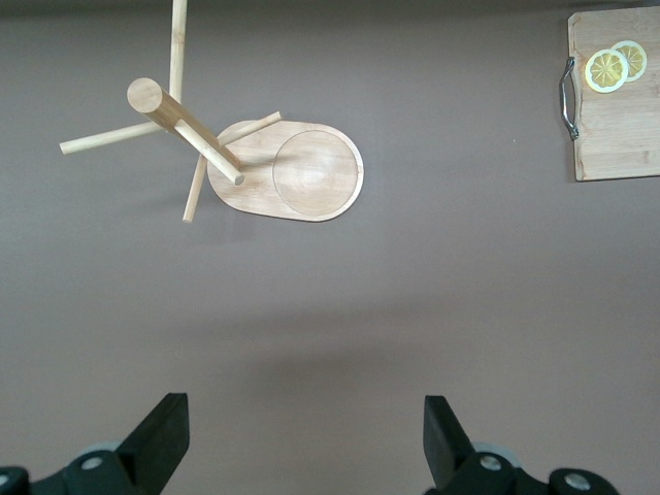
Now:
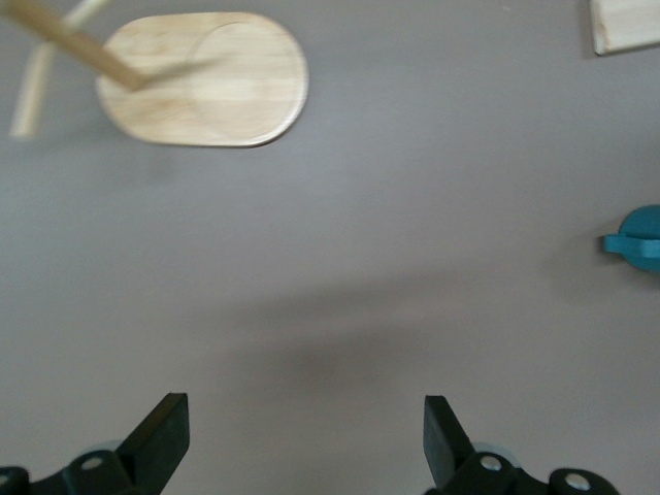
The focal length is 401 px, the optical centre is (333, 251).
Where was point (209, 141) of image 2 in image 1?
[285, 215]
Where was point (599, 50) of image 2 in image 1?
[578, 178]
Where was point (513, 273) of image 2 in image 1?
[504, 336]
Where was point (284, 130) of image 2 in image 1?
[342, 212]
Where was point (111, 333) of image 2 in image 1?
[187, 354]
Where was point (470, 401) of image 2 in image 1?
hidden
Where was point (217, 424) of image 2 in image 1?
[260, 436]
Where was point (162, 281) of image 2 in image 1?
[233, 316]
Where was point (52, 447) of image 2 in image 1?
hidden
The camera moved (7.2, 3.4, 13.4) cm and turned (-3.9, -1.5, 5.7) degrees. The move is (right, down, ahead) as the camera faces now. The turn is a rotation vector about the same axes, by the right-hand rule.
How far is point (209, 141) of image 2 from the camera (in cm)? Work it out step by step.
In image 1: (285, 215)
Lens distortion: small
With the camera's turn undone = (285, 215) rotated by (3.9, 1.5, -5.7) degrees = (291, 192)
Shift in x = 291 − 209 = 82 px
Pixels from centre = 291 − 333 = -42 px
Depth = (focal length × move right − pixels from centre × move ahead) / shift = (401 × 7.2 − (-42) × 13.4) / 82 = (2887.2 − (-562.8)) / 82 = 3450 / 82 = 42.1 cm
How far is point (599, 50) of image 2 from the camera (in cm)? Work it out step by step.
In image 1: (578, 178)
Lens distortion: small
With the camera's turn undone = (578, 178) rotated by (3.9, 1.5, -5.7) degrees = (587, 122)
Shift in y = 122 − 50 = 72 px
Pixels from centre = 122 − 251 = -129 px
Depth = (focal length × move down − pixels from centre × move ahead) / shift = (401 × 3.4 − (-129) × 13.4) / 72 = (1363.4 − (-1728.6)) / 72 = 3092 / 72 = 42.9 cm
